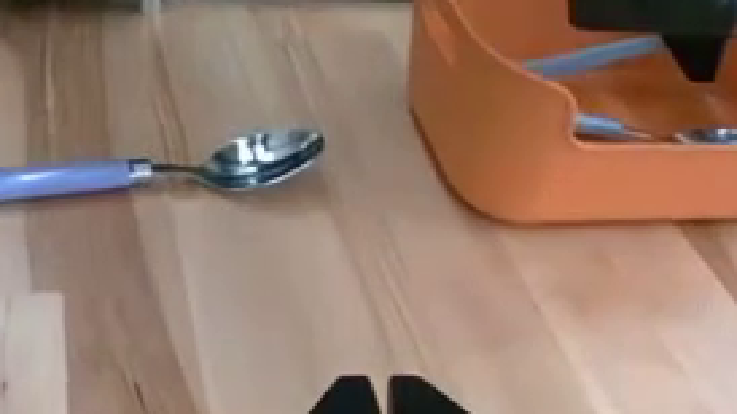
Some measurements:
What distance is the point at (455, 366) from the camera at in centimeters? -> Around 30.9 centimetres.
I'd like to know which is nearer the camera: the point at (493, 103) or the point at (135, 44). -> The closer one is the point at (493, 103).
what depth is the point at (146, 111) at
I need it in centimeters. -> Approximately 39.1 centimetres.
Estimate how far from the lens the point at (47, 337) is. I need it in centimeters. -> Depth: 28.2 centimetres.
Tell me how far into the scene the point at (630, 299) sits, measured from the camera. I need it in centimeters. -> 35.4 centimetres or so.
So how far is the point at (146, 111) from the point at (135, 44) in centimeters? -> It's about 5.9 centimetres.
